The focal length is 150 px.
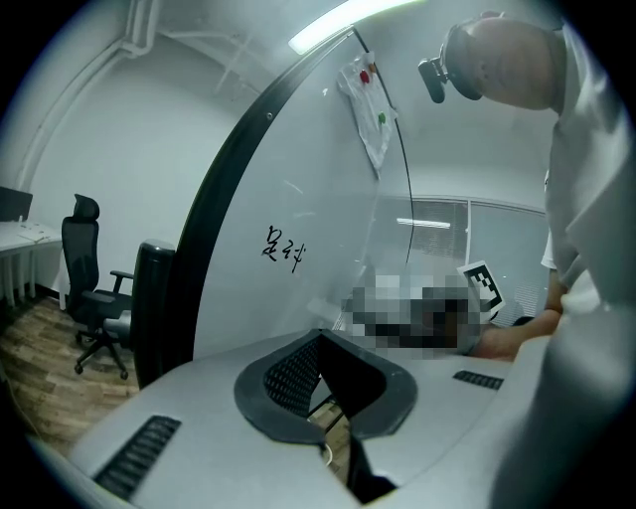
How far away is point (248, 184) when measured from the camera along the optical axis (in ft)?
0.303

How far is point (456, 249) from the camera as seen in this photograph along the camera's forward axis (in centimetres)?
129.8

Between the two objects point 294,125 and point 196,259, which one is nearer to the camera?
point 196,259

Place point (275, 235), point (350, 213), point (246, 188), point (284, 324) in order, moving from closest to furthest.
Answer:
point (246, 188)
point (275, 235)
point (284, 324)
point (350, 213)

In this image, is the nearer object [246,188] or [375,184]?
[246,188]

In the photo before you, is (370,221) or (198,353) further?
(370,221)

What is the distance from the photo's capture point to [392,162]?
354 millimetres

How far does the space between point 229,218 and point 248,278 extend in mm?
46

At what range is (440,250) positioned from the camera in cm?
141.0

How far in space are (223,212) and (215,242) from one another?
0.063ft

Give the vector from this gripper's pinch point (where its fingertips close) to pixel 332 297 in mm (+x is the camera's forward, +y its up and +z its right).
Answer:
(102, -7, 12)

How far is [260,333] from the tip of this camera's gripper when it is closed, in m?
0.063

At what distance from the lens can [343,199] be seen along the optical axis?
189 millimetres

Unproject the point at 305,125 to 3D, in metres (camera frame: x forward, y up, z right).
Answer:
(0.117, 0.125, -0.012)

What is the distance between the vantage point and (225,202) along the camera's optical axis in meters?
0.082

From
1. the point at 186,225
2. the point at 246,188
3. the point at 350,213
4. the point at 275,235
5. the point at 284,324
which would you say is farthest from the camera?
the point at 350,213

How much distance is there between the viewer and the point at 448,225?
1389 millimetres

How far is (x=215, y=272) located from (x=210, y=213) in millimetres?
38

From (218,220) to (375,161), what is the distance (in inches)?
11.49

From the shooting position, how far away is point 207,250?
0.079 meters

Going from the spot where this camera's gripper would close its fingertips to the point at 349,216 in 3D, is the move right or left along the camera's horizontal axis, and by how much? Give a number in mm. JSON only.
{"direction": "right", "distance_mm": 36}

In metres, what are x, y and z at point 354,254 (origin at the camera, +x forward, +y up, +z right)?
(0.248, 0.002, 0.060)

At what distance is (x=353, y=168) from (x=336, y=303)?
0.204m

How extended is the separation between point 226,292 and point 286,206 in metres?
0.082

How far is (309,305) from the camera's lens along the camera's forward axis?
17.3 cm

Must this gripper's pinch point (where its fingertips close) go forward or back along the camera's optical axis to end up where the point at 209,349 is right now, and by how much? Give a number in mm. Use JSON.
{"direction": "back", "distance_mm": 25}

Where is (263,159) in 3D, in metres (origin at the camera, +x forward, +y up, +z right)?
(0.096, 0.071, -0.040)
